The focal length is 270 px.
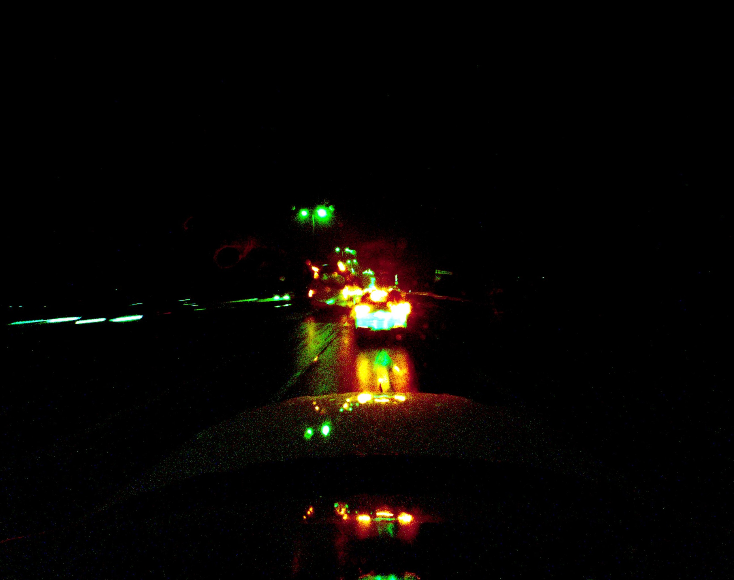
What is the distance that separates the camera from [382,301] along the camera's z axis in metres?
8.47

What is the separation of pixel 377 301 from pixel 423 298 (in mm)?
27354

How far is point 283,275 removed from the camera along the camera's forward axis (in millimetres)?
78822

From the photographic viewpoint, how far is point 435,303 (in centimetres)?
2483

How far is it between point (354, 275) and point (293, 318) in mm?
11706

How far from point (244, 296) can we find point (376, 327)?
31546 mm

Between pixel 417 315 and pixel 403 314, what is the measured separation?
293 inches

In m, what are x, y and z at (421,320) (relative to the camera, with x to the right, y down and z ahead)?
(2.33, 1.50, 13.05)

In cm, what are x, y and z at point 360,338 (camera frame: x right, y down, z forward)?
(-34, 151, 838)

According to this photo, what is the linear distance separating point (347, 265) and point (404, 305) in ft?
32.7

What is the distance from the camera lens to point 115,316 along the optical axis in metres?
10.9

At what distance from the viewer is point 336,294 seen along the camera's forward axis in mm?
18113

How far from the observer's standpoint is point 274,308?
1790 cm

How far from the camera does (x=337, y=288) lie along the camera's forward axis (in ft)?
59.4

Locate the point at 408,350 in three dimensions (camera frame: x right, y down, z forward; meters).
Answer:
(0.90, 1.53, 6.85)

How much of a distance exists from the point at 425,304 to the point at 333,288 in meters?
12.8

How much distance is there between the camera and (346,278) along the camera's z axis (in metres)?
18.1

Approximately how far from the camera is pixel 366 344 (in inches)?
306
